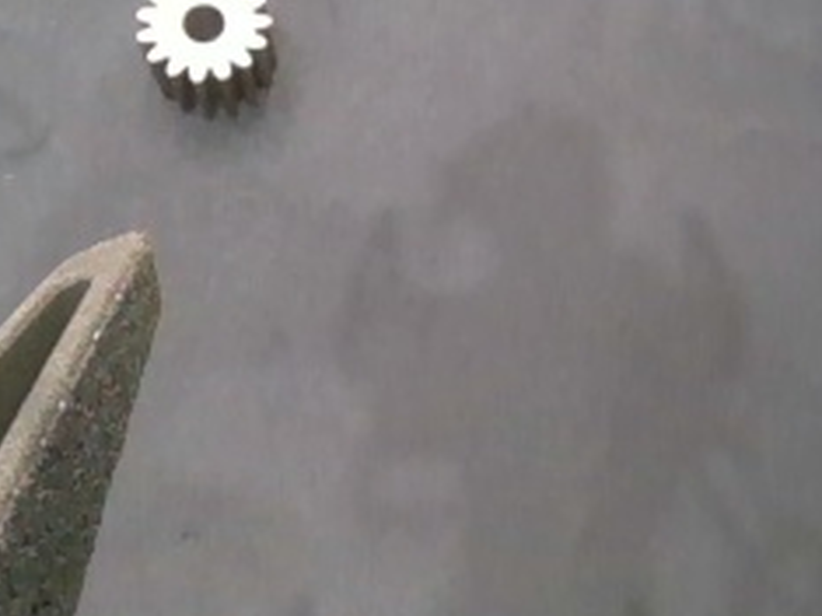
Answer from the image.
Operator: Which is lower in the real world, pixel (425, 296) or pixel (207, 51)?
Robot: pixel (425, 296)
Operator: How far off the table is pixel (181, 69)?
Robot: 1 inch
